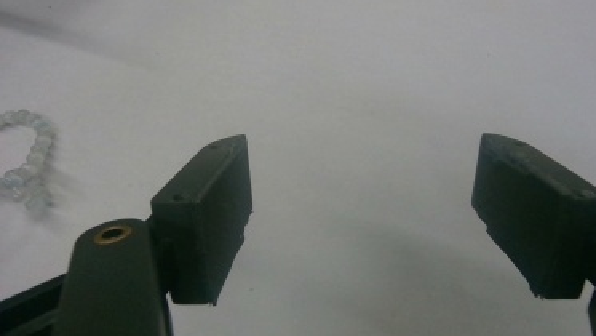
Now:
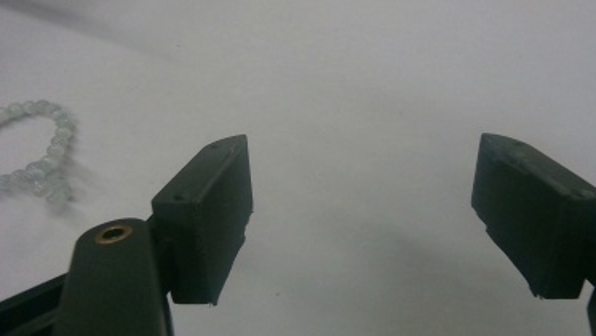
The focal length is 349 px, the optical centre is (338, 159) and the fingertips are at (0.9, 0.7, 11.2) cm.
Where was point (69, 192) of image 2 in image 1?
[48, 198]
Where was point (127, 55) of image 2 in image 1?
[106, 64]
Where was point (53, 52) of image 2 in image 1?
[34, 63]
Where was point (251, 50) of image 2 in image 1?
[231, 56]
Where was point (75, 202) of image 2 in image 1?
[55, 207]
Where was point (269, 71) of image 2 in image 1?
[248, 76]
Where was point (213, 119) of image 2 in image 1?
[192, 124]
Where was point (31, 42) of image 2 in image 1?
[11, 54]
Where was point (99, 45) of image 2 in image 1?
[79, 55]
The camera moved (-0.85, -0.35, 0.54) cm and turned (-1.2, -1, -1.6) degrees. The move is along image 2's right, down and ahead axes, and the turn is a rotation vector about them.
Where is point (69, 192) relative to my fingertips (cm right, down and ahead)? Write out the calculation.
Match in image 1: (48, 198)
Lens distortion: small
Corrected for the turn = (48, 198) rotated by (1.2, 1, 1.6) degrees = (58, 182)
Disparity in x = 58 - 69 = -11 px
Pixels from centre = 58 - 338 = -280 px
Depth = (focal length * move right - pixels from centre * move ahead) / disparity = (349 * (-0.85) - (-280) * 0.54) / (-11) = (-296.65 - (-151.2)) / (-11) = -145.45 / (-11) = 13.2 cm
Right of the camera ~ -10.3 cm
Down from the camera ~ 1.3 cm
From the fingertips = (right, down, depth) - fingertips = (-10.3, 1.3, 13.2) - (0.9, 0.7, 11.2) = (-11.2, 0.6, 2.0) cm
Between the fingers? no
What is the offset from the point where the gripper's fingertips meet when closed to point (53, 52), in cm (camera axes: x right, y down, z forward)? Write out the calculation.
Match in image 1: (34, 63)
Lens distortion: small
Corrected for the turn = (34, 63) rotated by (1.2, 1, 1.6) degrees = (46, 48)
Disparity in x = 46 - 53 = -7 px, too small to triangulate
Depth by eye ~ 18.4 cm
Right of the camera ~ -15.2 cm
Down from the camera ~ -5.7 cm
From the fingertips = (right, down, depth) - fingertips = (-15.2, -5.7, 18.4) - (0.9, 0.7, 11.2) = (-16.1, -6.4, 7.2) cm
Between the fingers? no
